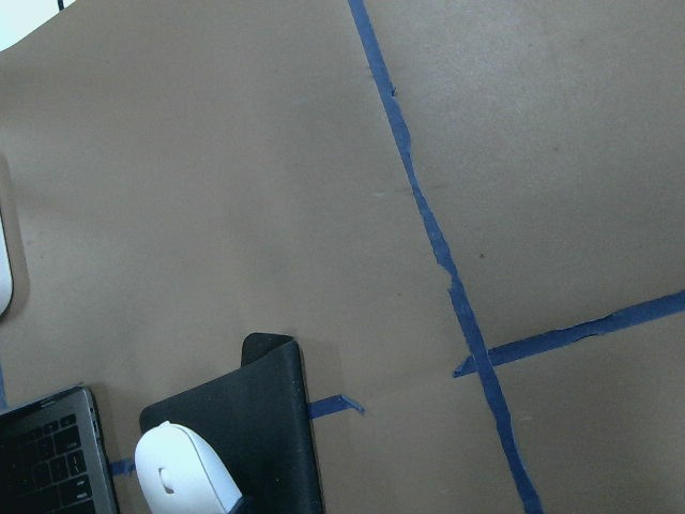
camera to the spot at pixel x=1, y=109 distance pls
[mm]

Depth: 468 mm.

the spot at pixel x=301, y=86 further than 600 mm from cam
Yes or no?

no

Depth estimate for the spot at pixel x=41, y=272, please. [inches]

About 16.8 in from the camera.

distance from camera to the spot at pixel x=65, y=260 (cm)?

It's 41.7 cm away.

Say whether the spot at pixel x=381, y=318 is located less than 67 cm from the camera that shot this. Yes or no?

yes

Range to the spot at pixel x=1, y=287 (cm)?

That's 42.7 cm.

